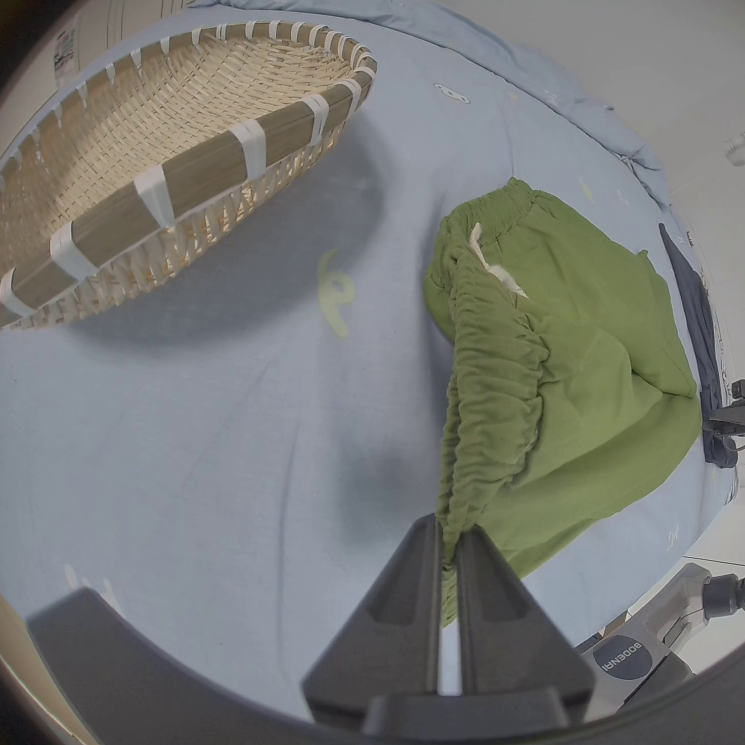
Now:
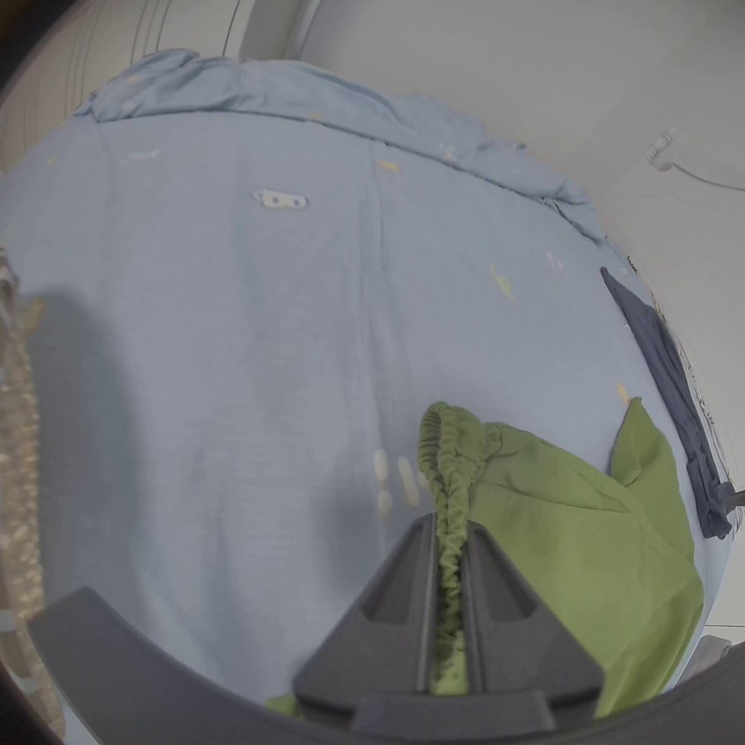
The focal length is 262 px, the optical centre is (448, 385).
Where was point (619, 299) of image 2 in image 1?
[670, 252]
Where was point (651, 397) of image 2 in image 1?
[680, 324]
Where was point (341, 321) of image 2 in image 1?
[501, 164]
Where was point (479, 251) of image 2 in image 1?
[572, 168]
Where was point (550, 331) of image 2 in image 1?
[613, 231]
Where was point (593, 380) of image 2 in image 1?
hidden
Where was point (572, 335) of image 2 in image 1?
[628, 243]
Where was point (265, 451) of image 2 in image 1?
[468, 195]
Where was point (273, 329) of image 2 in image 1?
[468, 152]
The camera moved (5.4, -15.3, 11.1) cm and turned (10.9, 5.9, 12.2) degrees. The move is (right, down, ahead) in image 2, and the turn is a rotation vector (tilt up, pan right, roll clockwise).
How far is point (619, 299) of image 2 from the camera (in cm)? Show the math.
In image 1: (670, 252)
Lens distortion: too large to triangulate
Depth by eye ≈ 49.6 cm
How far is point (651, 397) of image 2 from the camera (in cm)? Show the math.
In image 1: (680, 324)
Lens distortion: too large to triangulate
Depth by eye ≈ 38.1 cm
